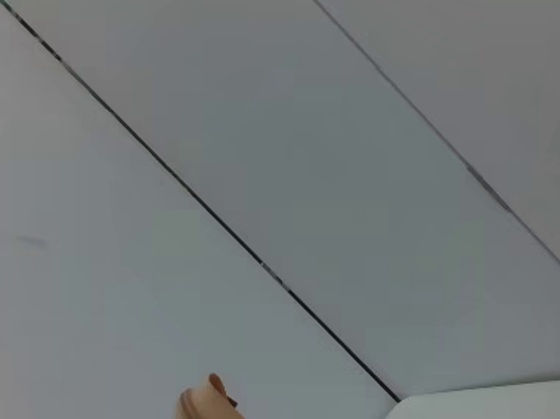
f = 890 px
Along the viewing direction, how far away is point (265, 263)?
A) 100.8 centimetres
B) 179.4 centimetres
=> A
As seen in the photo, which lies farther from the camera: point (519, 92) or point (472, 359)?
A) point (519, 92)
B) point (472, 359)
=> B
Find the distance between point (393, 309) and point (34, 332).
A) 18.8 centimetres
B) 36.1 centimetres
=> B
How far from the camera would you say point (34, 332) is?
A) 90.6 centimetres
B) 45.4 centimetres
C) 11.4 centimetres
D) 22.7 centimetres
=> A
